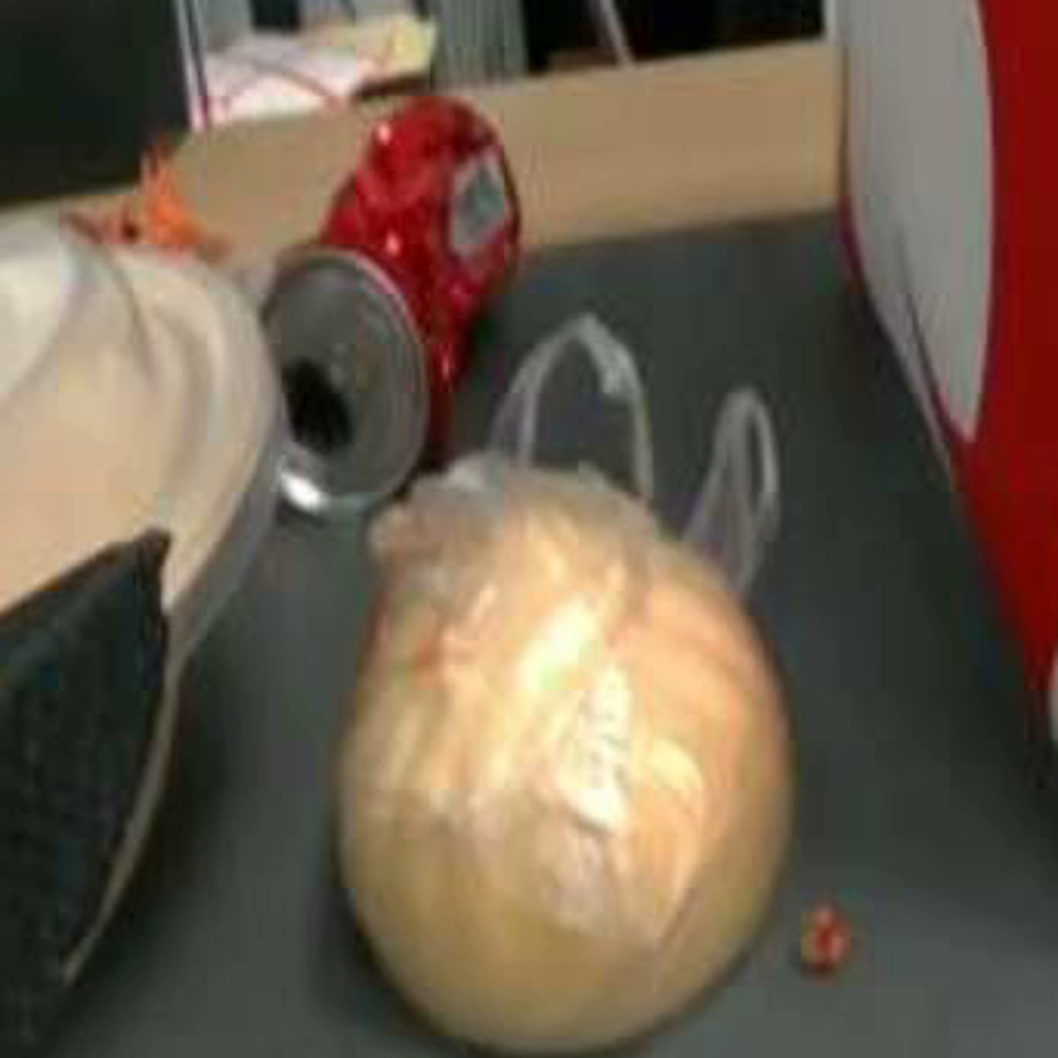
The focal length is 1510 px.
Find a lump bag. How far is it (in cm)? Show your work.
Position in the image: (570, 762)
Endpoints: (354, 689), (781, 689)
Size in the image = 781 - 354 = 427 px
Actual size ≈ 7.0 cm
Distance from the camera = focal length · actual size / size in the image = 1510 · 7.0 / 427 = 24.8 cm
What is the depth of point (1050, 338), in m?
0.245
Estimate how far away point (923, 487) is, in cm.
36.4
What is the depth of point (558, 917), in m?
0.226
